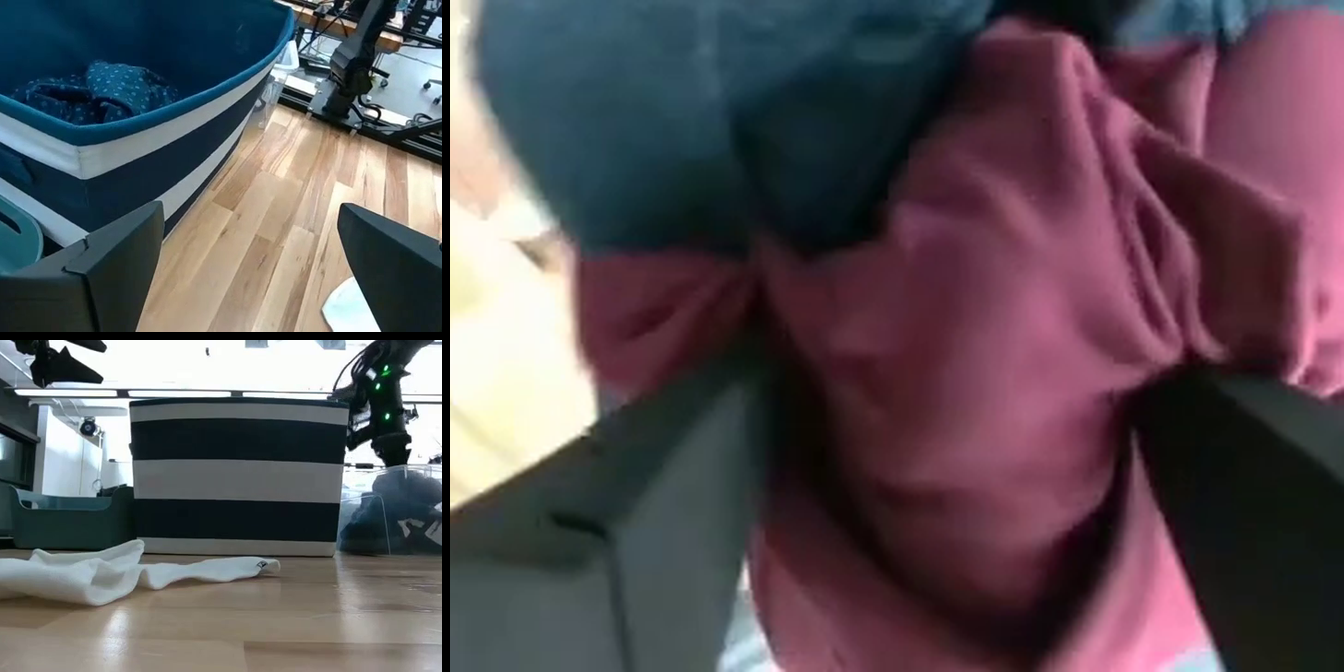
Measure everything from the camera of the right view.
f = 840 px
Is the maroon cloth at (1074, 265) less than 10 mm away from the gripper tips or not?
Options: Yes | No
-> No
